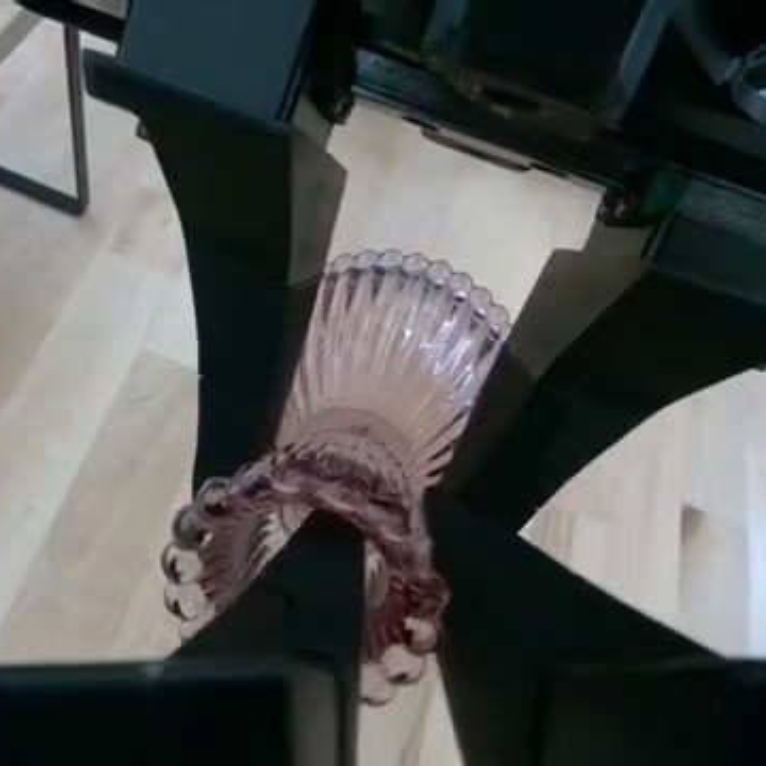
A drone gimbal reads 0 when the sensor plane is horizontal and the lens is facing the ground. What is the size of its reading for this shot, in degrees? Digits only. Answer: 33
